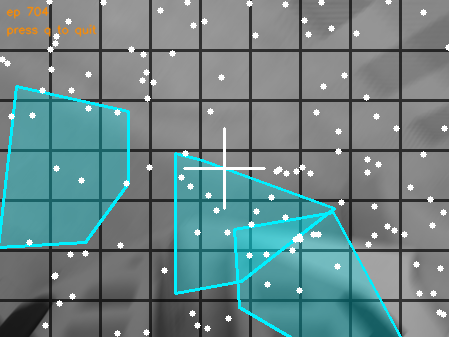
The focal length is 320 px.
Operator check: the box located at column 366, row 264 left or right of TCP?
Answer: Right
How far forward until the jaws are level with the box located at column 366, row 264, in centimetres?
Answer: 2.7 cm
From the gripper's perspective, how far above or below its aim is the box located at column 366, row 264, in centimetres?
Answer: Down by 3.0 cm
